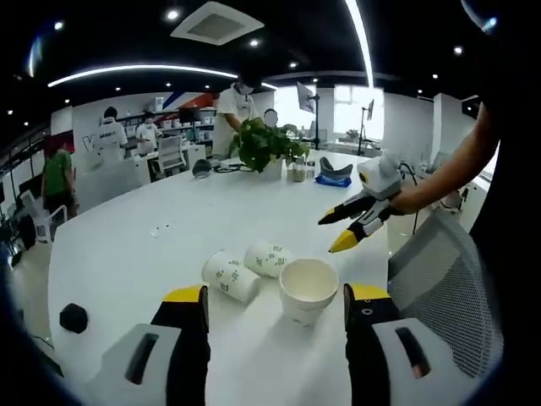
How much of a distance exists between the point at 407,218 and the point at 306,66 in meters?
4.66

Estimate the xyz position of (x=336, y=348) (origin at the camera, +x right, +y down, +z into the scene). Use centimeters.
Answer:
(9.1, 21.3, 18.6)

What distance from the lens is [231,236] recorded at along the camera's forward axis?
0.46 metres

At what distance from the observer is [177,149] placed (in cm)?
261.5

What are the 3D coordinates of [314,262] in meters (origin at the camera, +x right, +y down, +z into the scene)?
(0.055, 0.081, 0.230)

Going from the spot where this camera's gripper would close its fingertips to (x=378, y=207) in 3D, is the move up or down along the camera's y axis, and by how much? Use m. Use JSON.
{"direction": "up", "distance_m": 0.042}

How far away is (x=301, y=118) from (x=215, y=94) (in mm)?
3475

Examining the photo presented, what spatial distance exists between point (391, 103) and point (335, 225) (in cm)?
566.1

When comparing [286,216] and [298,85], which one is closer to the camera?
[286,216]

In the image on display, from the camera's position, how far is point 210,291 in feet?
0.95

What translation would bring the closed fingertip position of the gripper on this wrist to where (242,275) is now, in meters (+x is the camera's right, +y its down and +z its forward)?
(-0.049, 0.064, 0.141)

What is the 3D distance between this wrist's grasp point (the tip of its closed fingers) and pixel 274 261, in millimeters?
184

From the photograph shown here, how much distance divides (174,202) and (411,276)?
2.675 feet

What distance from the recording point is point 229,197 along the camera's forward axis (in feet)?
2.30

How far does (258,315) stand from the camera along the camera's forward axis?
25.1 cm

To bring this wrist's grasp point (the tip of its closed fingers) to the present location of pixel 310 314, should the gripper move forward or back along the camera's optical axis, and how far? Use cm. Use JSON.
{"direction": "forward", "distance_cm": 6.3}

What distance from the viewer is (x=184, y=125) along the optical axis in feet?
14.69

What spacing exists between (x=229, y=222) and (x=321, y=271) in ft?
1.18

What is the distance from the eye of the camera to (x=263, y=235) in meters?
0.47

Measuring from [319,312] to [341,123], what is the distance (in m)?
5.78

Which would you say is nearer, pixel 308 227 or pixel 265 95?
pixel 308 227

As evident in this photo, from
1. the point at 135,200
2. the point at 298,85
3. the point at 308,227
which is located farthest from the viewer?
the point at 298,85

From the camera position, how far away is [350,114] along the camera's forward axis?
15.454 ft

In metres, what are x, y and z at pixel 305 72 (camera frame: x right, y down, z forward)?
(0.923, -3.874, 4.248)

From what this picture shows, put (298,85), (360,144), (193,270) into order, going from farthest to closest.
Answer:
(360,144)
(298,85)
(193,270)

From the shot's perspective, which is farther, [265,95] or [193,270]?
[265,95]

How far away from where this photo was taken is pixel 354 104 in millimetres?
4552
